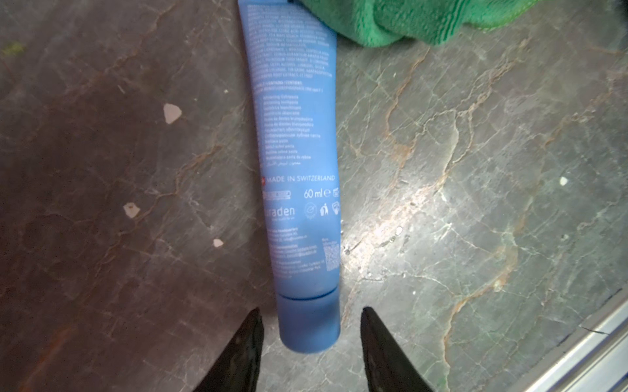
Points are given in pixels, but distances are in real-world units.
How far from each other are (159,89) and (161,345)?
0.121m

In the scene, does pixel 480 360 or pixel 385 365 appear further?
pixel 480 360

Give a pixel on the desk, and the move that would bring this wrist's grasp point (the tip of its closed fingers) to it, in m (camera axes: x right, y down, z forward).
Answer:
[476, 170], offset (0.091, -0.063, 0.027)

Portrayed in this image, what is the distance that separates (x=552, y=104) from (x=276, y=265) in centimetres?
17.2

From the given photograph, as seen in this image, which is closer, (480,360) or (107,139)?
(107,139)

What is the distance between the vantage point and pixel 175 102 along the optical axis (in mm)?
107

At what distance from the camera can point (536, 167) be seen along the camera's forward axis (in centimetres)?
12.6

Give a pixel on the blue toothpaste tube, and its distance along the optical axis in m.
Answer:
(299, 170), 0.092 m

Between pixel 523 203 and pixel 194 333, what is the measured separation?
7.62 inches

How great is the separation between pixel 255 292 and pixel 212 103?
9.3cm

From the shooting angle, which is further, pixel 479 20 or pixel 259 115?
pixel 479 20

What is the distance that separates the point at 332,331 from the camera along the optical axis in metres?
0.097

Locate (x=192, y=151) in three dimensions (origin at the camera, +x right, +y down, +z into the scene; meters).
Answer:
(-0.059, -0.020, 0.109)

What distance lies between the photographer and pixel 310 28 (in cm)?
9.5

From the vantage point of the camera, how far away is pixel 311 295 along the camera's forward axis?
0.092m

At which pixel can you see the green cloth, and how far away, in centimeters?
[408, 16], 8.6 centimeters

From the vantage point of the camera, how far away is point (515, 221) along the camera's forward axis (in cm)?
12.7

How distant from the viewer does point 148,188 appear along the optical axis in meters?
0.108

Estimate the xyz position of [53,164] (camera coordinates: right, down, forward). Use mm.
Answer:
(-122, -13, 104)

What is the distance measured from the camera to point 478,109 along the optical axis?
0.395 feet
